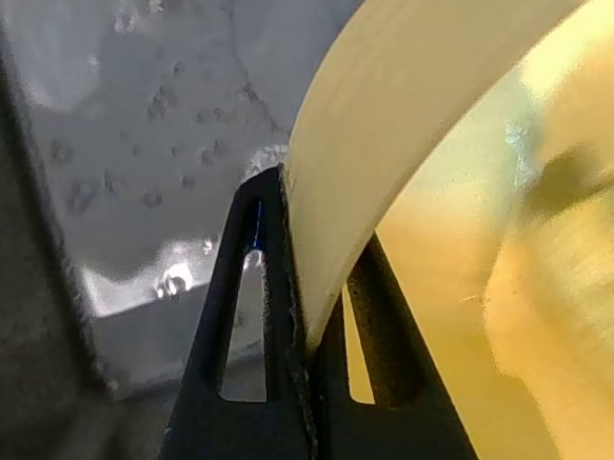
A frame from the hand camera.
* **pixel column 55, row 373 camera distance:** 320 mm
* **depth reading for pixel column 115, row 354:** 396 mm
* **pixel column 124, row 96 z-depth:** 399 mm
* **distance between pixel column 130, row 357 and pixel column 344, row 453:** 342 mm
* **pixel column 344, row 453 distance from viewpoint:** 78 mm
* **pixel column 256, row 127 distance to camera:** 421 mm
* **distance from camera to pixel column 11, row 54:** 379 mm
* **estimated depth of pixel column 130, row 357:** 399 mm
